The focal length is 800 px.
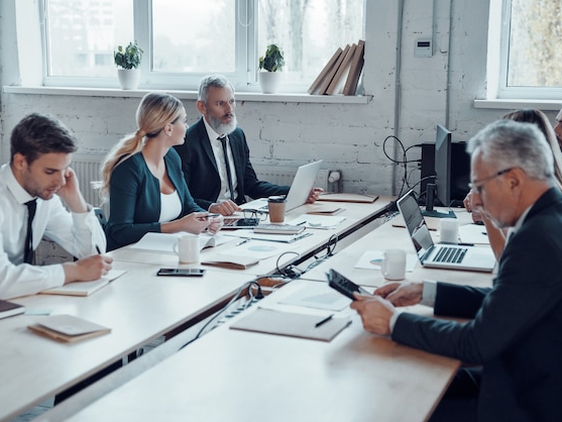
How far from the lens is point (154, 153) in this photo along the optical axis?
3716 millimetres

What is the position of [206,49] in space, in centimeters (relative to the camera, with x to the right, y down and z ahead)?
(-49, -107, 528)

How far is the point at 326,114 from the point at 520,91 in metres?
1.14

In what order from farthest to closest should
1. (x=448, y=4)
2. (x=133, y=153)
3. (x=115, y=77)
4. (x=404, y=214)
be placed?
(x=115, y=77)
(x=448, y=4)
(x=133, y=153)
(x=404, y=214)

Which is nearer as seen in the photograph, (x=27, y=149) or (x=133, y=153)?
(x=27, y=149)

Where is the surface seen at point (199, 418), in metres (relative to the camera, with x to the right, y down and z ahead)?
(-0.16, 0.40, 1.55)

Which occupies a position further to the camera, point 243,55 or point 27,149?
point 243,55

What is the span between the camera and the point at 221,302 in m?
2.42

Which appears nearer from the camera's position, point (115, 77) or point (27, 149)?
point (27, 149)

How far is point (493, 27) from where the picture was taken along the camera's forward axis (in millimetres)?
4545

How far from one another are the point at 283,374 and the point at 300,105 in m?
3.26

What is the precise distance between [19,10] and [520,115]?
3708 millimetres

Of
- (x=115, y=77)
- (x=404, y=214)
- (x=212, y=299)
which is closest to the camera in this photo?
(x=212, y=299)

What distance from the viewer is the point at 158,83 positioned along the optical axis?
5.37m

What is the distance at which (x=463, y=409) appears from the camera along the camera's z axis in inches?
85.9

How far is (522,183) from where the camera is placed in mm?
1899

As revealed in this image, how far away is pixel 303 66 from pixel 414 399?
143 inches

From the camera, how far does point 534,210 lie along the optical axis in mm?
1871

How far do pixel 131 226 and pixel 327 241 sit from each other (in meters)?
0.84

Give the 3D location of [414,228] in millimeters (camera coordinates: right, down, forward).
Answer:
(507, 67, 3034)

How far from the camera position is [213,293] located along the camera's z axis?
8.03 feet

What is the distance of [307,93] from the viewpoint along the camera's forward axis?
4.98 metres

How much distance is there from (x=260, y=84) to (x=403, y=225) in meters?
1.66
